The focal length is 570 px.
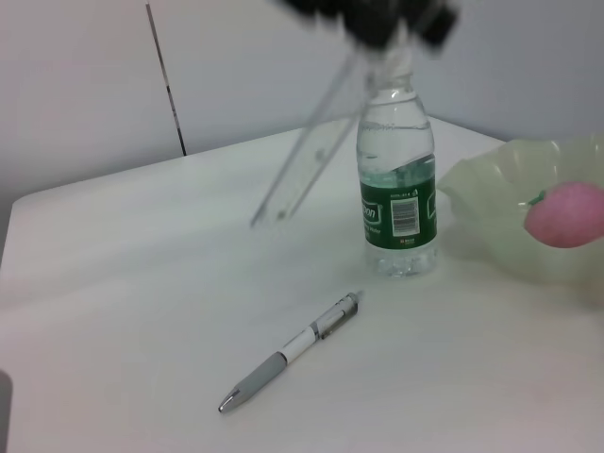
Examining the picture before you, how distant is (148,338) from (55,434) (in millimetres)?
99

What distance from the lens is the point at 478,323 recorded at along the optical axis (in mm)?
399

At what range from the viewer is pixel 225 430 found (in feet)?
1.108

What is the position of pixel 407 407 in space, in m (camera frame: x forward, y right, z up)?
(0.337, 0.058, -0.105)

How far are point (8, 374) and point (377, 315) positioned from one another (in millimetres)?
271

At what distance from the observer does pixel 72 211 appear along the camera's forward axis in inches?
27.47

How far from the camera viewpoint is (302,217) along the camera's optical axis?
1.960ft

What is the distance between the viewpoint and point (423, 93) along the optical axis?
869 mm

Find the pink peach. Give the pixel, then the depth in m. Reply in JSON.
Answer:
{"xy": [566, 215], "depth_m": 0.424}

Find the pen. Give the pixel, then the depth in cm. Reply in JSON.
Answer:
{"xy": [293, 350], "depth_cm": 38.4}

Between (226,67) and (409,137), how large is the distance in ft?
1.628

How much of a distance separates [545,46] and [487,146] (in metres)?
0.135

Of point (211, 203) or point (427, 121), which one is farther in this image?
point (211, 203)

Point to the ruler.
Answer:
[311,150]

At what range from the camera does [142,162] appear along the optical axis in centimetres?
84.0

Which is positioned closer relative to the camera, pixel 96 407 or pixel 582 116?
pixel 96 407

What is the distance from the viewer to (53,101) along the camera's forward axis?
75.8cm

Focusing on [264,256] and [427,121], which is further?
[264,256]

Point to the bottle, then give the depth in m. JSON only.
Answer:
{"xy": [396, 199], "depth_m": 0.431}

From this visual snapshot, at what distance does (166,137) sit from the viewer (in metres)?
0.840

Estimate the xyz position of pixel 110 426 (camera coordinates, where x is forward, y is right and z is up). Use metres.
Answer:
(0.354, -0.121, -0.122)
